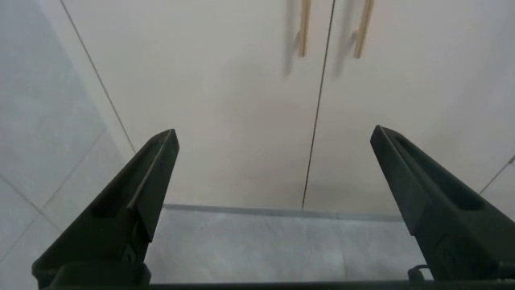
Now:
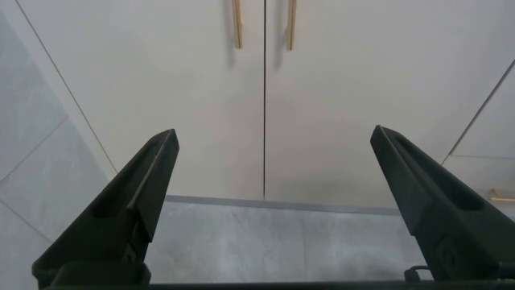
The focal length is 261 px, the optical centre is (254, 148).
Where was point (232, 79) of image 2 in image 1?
[287, 87]
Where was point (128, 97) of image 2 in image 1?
[173, 107]
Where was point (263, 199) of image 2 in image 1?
[301, 209]
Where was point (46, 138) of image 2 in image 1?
[87, 152]
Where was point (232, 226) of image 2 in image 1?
[266, 237]
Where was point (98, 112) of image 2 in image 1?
[139, 123]
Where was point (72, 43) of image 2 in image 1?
[119, 52]
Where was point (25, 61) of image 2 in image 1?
[69, 72]
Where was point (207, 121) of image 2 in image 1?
[254, 130]
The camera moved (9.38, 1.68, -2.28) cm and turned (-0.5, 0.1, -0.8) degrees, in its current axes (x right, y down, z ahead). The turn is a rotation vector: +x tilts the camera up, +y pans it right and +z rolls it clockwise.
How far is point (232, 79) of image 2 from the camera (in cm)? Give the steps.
Same point in image 1: (287, 87)
Lens distortion: small
Corrected for the turn = (287, 87) rotated by (0.5, -0.1, 0.8) degrees = (287, 85)
Disparity in x = 287 − 232 = 55 px
Pixels from centre = 287 − 254 = 33 px
Depth = (focal length × move right − pixels from centre × move ahead) / disparity = (261 × 9.38 − 33 × (-2.28)) / 55 = (2448.18 − (-75.24)) / 55 = 2523.42 / 55 = 45.9 cm
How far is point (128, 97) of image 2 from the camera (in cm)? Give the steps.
Same point in image 1: (173, 107)
Lens distortion: small
Corrected for the turn = (173, 107) rotated by (0.5, -0.1, 0.8) degrees = (173, 104)
Disparity in x = 173 − 128 = 45 px
Pixels from centre = 173 − 254 = -81 px
Depth = (focal length × move right − pixels from centre × move ahead) / disparity = (261 × 9.38 − (-81) × (-2.28)) / 45 = (2448.18 − 184.68) / 45 = 2263.5 / 45 = 50.3 cm
